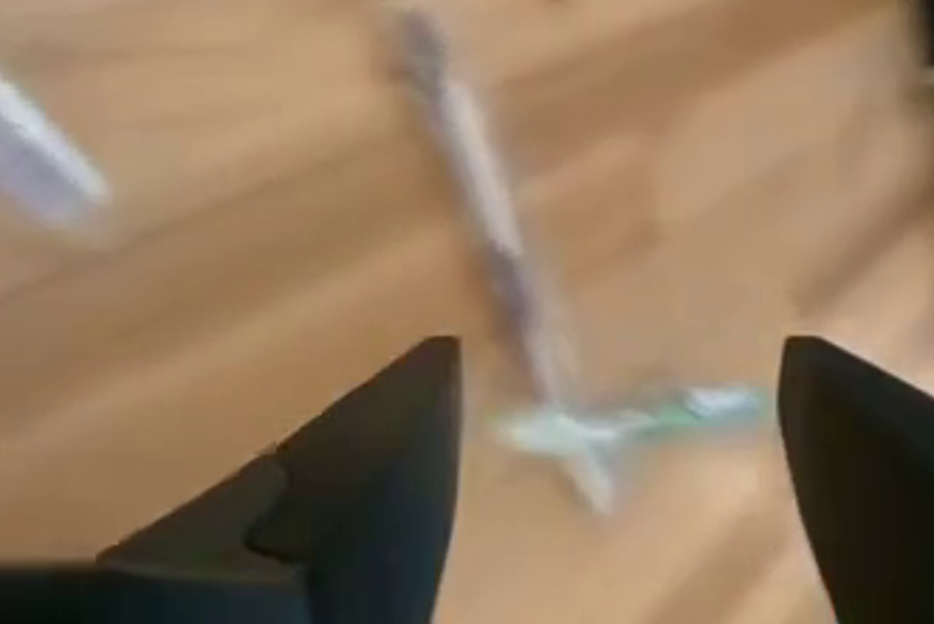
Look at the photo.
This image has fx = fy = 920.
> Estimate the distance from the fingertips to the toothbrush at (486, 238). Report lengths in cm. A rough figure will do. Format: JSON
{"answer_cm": 19}
